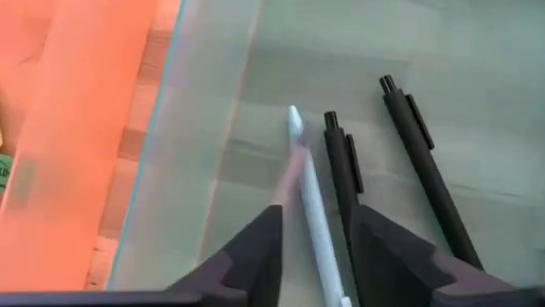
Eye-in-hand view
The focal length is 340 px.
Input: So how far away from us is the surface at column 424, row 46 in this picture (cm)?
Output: 18
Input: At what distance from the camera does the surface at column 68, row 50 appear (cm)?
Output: 14
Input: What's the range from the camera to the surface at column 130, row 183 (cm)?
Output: 19
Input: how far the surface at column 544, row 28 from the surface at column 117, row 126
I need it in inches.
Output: 9
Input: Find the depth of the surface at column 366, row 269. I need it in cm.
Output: 9
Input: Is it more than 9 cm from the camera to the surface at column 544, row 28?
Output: yep
